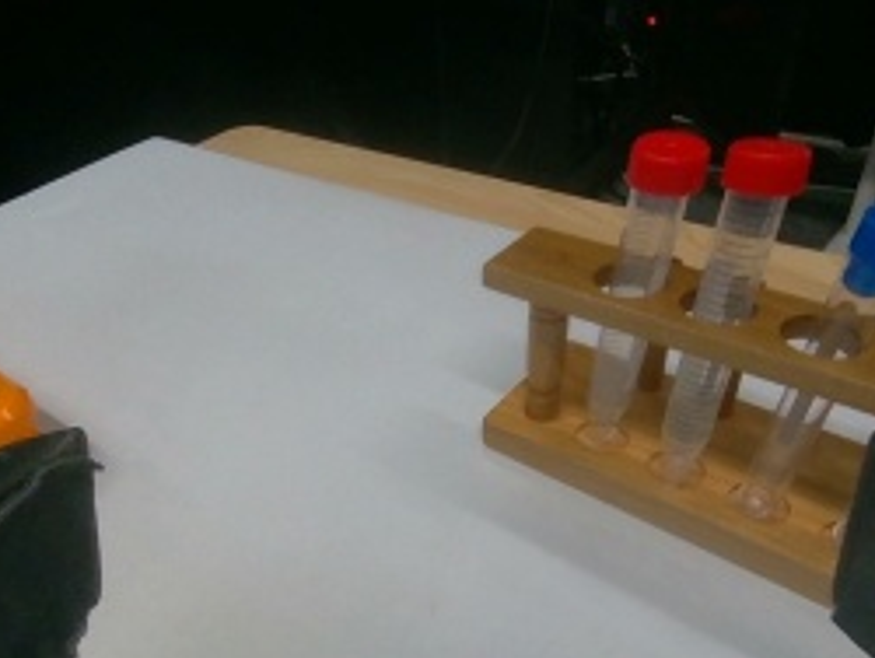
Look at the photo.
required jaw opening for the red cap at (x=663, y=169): 2.0 centimetres.
